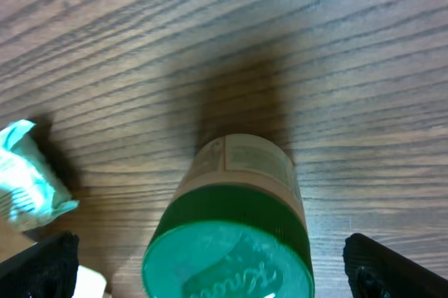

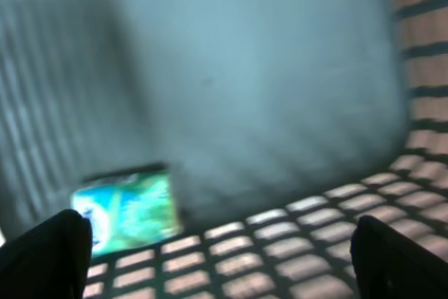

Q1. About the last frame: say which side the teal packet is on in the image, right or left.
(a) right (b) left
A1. b

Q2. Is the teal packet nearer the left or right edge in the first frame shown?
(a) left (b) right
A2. a

